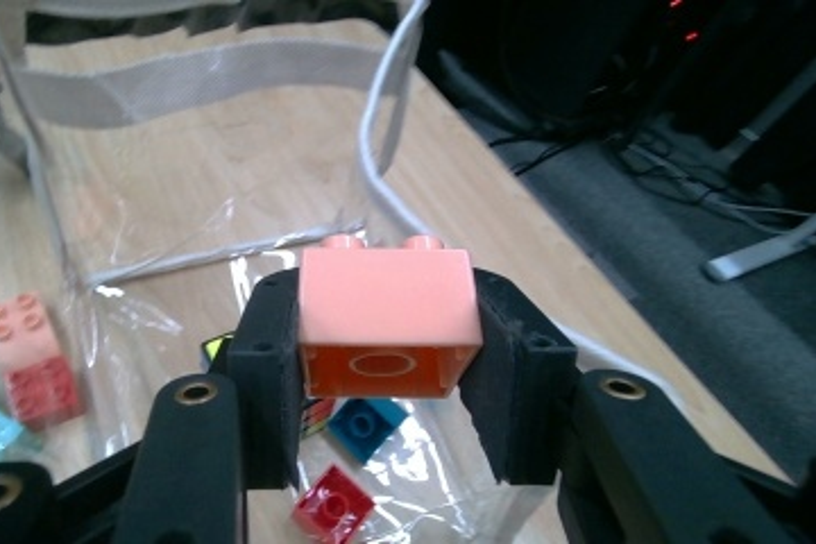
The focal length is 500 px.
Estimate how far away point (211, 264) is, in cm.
35.6
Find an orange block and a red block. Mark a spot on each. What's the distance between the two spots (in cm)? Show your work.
Orange block: pixel (17, 327), depth ≈ 28.3 cm
Red block: pixel (41, 386), depth ≈ 26.6 cm
Offset across the image ≈ 3.9 cm
Depth offset = 28.3 - 26.6 = 1.7 cm
Distance = √(offset across the image² + depth offset²) = √(3.9² + 1.7²) = 4.3 cm
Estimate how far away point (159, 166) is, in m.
0.406
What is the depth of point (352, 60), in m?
0.256
